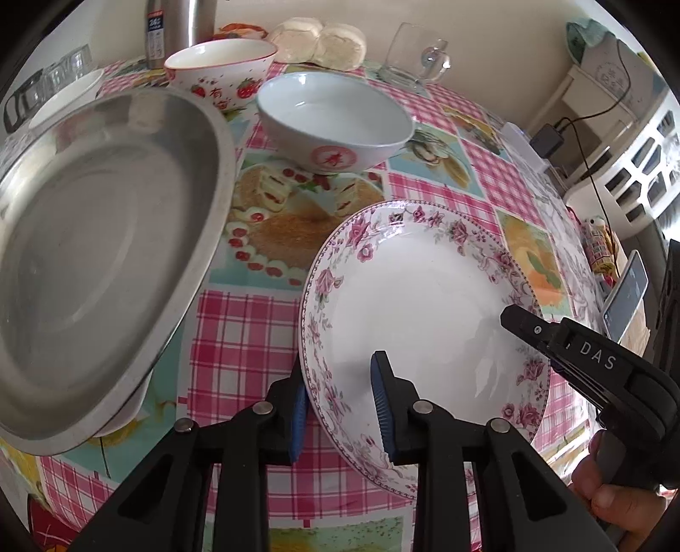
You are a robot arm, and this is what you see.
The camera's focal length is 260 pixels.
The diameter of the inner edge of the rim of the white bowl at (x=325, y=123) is 10.7 cm.
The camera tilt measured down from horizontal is 60 deg.
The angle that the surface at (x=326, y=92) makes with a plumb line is 42 deg.
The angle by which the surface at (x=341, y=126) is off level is 9 deg.
